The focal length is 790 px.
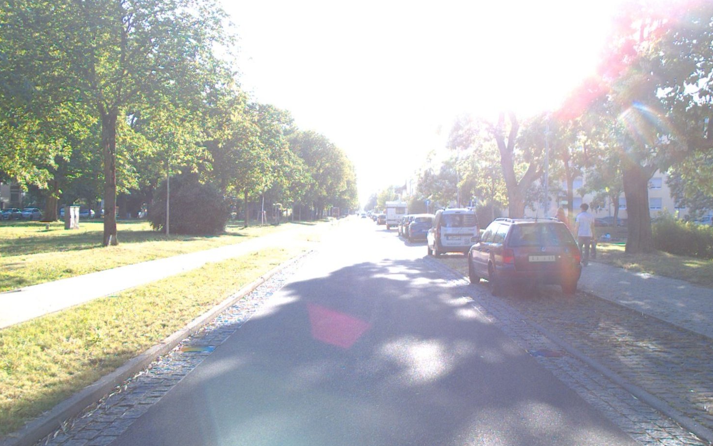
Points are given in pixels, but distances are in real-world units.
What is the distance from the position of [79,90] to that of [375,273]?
1039cm

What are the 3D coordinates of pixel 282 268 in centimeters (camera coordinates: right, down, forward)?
(-208, 121, 2213)

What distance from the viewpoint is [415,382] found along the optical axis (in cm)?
744

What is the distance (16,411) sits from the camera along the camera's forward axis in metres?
5.96

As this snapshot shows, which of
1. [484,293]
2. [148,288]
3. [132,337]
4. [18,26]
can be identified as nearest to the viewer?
[132,337]

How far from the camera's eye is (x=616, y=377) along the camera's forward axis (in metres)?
7.90

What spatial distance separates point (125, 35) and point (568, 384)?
22.2m

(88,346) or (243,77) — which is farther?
(243,77)

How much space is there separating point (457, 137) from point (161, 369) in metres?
36.8

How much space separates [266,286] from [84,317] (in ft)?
22.1

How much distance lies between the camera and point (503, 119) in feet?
147

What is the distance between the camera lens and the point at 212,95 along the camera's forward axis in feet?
84.5

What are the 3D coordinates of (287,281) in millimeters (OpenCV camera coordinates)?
(-1625, 1317, 18777)

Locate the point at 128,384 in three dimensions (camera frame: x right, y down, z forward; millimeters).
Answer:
(-2129, 1438, 7446)

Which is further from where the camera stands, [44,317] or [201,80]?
[201,80]

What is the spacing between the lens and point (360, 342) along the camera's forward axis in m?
9.70

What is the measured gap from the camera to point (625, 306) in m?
13.5

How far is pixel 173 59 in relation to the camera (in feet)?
76.2

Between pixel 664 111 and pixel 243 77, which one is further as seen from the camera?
pixel 243 77

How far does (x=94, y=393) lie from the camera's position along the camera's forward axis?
683 cm

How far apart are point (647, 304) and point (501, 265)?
9.54ft

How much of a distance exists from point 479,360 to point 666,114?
1199cm

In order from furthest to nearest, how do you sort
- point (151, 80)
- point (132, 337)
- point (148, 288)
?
1. point (151, 80)
2. point (148, 288)
3. point (132, 337)
